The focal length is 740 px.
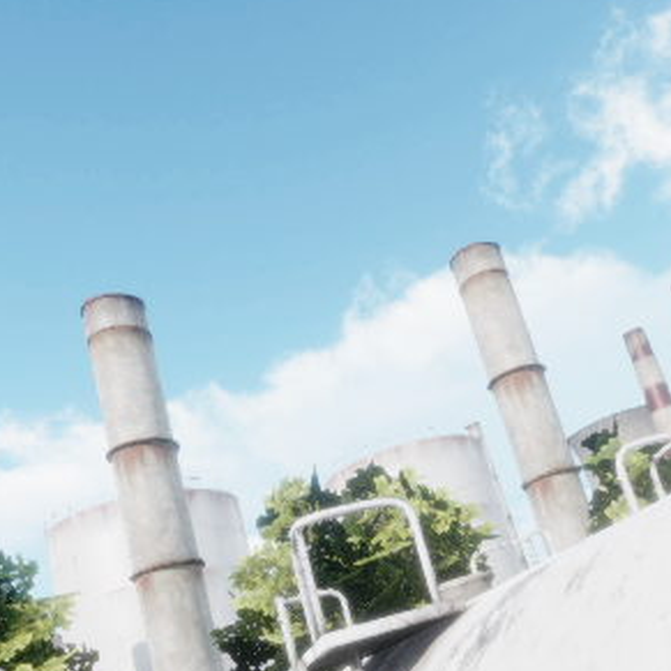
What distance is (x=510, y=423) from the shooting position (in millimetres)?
69910

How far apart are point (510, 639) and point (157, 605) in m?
60.6

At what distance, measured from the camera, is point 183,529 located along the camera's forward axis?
61.7 m

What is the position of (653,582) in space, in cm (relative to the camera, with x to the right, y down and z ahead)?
(89, 69, 189)

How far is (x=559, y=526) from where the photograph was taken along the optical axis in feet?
210

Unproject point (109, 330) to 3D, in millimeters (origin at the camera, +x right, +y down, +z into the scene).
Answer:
(-19250, 501, 68808)

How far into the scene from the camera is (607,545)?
2.67 metres

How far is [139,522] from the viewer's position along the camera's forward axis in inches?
2407

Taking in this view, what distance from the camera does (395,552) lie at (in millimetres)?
20245

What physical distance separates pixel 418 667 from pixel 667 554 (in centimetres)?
291

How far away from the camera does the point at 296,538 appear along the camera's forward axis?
4.93 metres

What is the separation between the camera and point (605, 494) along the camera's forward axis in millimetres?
20292

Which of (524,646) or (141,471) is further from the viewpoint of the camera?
(141,471)

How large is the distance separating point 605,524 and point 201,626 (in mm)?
45582

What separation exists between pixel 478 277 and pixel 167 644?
45.0 meters

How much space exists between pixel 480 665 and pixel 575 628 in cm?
96

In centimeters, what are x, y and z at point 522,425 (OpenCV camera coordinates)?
(1799, 891, 6875)

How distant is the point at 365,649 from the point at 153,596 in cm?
5662

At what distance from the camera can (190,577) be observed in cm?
5955
